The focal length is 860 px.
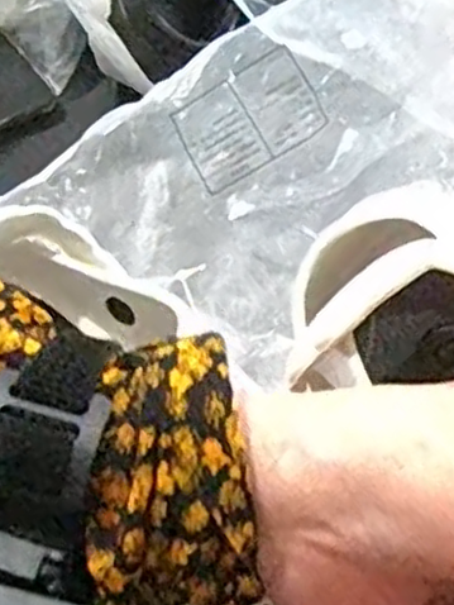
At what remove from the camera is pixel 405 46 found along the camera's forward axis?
1.678ft

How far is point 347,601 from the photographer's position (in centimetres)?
24.3

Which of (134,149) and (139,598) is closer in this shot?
(139,598)

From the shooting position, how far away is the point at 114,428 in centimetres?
23.6

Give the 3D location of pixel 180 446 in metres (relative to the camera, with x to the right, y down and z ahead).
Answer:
(-0.012, 0.036, 0.227)

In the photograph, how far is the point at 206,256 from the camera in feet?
1.58

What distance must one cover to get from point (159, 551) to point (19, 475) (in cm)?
4.2

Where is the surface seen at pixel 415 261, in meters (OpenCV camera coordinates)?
(0.056, -0.013, 0.270)

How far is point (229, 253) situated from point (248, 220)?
2.3 centimetres

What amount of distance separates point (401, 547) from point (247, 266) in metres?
0.28

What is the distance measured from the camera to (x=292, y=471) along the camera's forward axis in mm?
227

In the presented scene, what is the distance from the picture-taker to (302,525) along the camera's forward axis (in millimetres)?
229

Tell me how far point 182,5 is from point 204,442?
363 millimetres

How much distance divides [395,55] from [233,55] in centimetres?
10.0

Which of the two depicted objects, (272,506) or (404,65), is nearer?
(272,506)

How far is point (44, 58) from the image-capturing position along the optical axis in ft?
1.80

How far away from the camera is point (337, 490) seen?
225mm

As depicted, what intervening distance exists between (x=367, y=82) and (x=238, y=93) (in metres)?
0.08

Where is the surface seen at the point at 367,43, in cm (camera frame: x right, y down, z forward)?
(8.2, -15.1, 50.2)

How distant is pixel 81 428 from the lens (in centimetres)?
23.5

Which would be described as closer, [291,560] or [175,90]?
[291,560]
